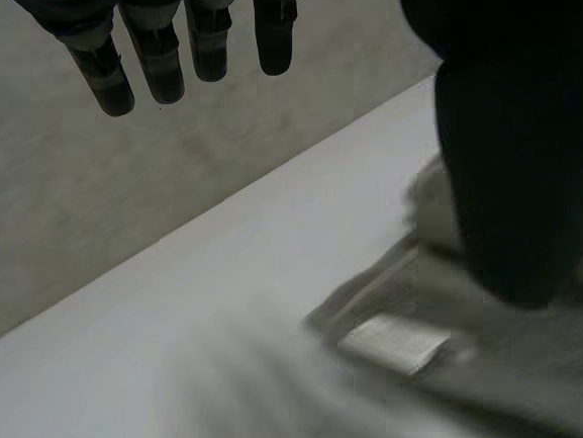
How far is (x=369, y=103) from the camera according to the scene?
0.874 meters

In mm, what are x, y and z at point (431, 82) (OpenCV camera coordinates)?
(311, -302, 879)

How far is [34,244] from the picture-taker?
574mm

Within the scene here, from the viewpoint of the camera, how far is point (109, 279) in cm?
59.9

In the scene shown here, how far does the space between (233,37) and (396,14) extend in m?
0.407

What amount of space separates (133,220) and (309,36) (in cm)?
47.9

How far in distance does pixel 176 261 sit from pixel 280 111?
356mm

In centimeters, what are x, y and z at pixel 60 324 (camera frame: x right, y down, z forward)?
(-31.7, 14.4, 53.6)

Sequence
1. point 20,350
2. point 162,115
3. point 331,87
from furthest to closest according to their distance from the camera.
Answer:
1. point 331,87
2. point 162,115
3. point 20,350

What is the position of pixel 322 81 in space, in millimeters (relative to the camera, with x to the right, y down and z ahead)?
(63, -278, 804)

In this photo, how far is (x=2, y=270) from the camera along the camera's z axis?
0.557 metres

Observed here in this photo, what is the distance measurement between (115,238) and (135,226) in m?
0.036

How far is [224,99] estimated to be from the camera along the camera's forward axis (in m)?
0.699

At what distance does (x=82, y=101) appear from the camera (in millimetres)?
581

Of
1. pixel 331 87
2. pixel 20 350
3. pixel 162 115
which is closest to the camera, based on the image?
pixel 20 350

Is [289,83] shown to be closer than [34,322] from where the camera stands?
No

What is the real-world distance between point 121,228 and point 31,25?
0.304 metres

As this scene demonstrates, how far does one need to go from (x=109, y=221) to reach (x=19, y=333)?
0.654 ft

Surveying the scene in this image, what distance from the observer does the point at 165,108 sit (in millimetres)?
645

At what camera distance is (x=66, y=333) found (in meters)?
0.509

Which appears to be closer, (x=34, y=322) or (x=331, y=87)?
(x=34, y=322)

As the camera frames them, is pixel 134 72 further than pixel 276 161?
No

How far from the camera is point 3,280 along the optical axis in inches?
22.01
